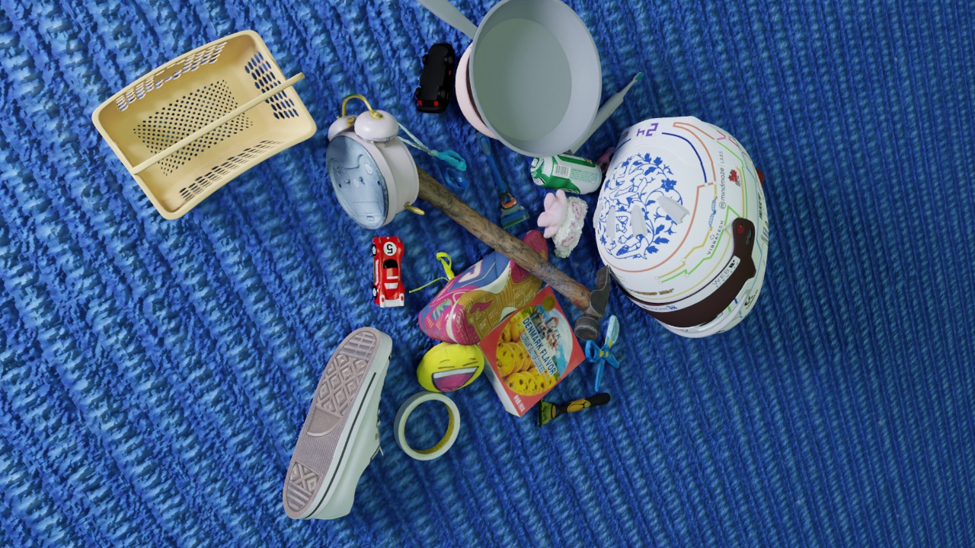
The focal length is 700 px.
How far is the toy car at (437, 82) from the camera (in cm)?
90.4
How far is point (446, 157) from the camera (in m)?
0.883
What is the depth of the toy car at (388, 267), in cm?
90.5
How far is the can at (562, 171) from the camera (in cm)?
101.4
